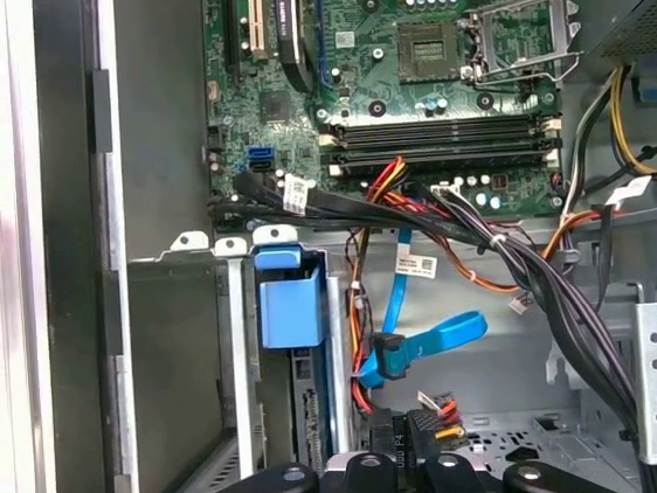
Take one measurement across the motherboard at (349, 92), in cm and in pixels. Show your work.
Actual size ≈ 24.2 cm
Edges: (207, 92), (557, 92)
Size in pixels = 557 - 207 = 350 px
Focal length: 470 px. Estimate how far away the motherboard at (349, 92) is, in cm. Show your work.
Distance from the camera = focal length × actual size / size in pixels = 470 × 24.2 / 350 = 32.5 cm
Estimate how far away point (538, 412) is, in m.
0.330
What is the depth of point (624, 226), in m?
0.236
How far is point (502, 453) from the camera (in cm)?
28.9
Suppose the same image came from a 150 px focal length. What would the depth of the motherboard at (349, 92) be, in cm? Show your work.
Distance from the camera = focal length × actual size / size in pixels = 150 × 24.2 / 350 = 10.4 cm
